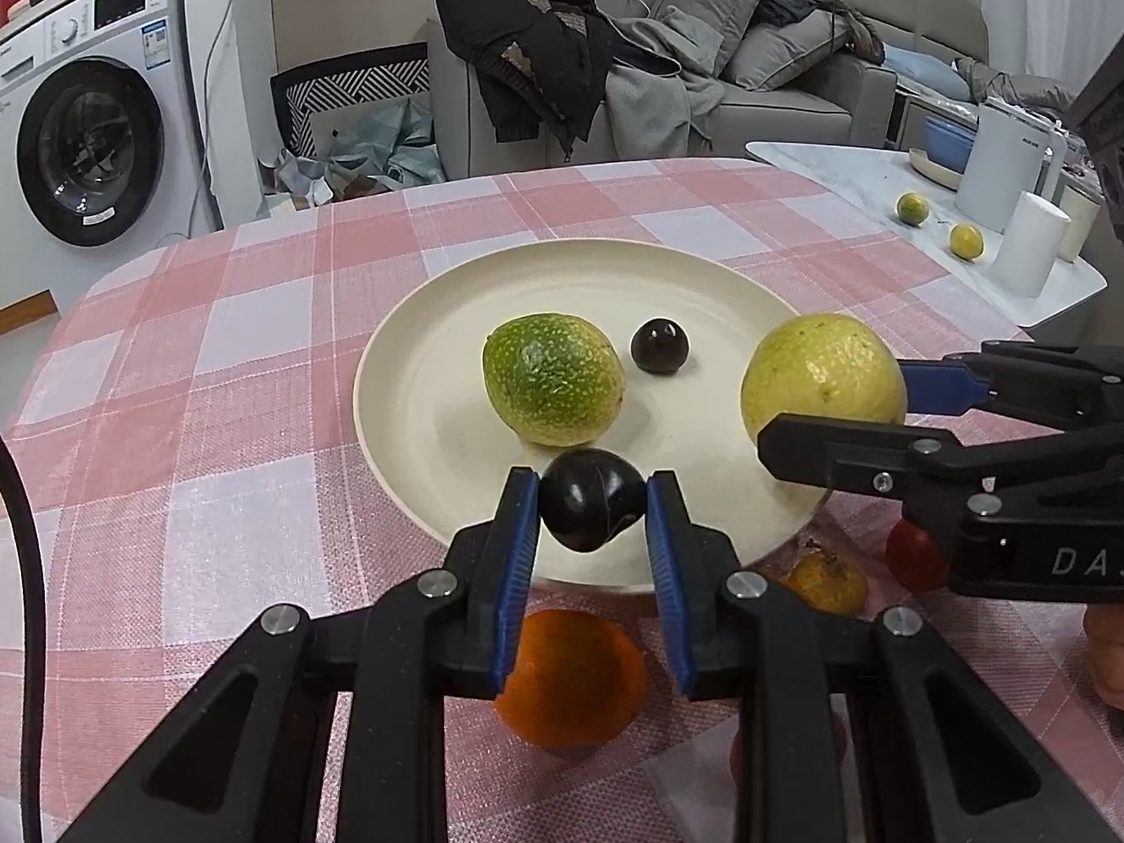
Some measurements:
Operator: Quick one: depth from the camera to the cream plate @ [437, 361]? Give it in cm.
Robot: Maybe 23.2 centimeters.
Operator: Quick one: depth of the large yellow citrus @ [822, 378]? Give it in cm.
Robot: Maybe 14.0 centimeters.
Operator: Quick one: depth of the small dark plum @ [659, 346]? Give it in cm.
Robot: Maybe 23.0 centimeters.
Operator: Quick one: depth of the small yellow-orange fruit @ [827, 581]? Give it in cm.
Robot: Maybe 13.6 centimeters.
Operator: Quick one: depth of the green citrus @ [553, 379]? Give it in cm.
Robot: Maybe 17.5 centimeters.
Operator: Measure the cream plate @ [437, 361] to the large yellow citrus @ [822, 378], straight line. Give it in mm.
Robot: It comes to 166 millimeters.
